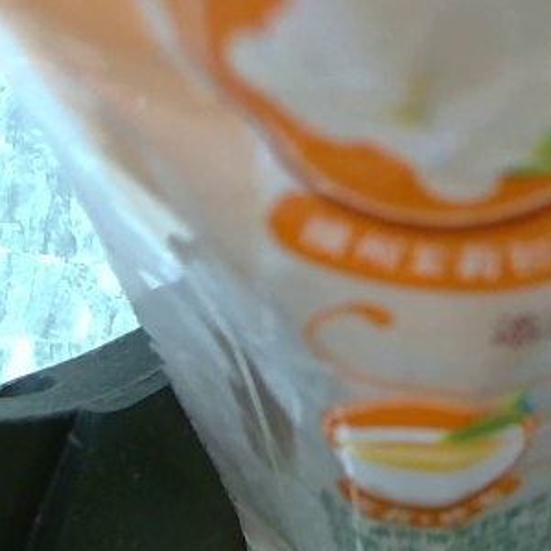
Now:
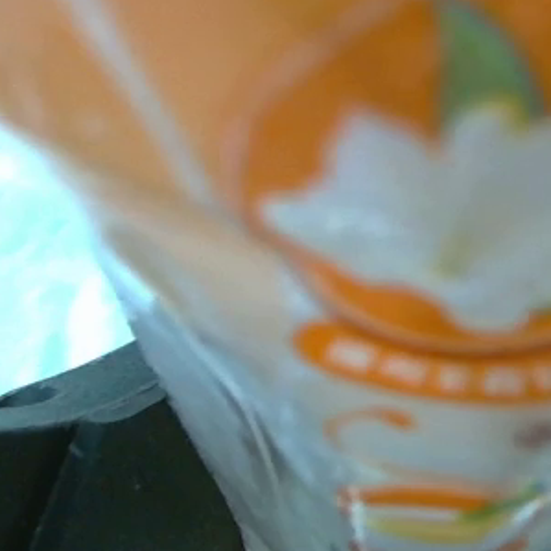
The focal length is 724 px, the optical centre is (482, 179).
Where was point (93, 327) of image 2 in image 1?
hidden
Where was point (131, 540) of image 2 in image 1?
on the gripper
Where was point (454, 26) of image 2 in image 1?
moved
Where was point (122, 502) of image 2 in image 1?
on the gripper
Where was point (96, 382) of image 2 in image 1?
on the gripper
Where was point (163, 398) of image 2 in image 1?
on the gripper
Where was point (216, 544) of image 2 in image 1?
on the gripper
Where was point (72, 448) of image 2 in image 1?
on the gripper
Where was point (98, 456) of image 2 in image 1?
on the gripper
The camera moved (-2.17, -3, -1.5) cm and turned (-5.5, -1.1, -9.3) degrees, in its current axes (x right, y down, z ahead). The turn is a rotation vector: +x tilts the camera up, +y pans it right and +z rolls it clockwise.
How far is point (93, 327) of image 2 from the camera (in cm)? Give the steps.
Match in image 1: hidden, so can't triangulate
Depth: about 30.4 cm
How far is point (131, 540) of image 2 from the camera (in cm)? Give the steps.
Match in image 1: it moves with the camera, so can't triangulate
Depth: about 7.2 cm
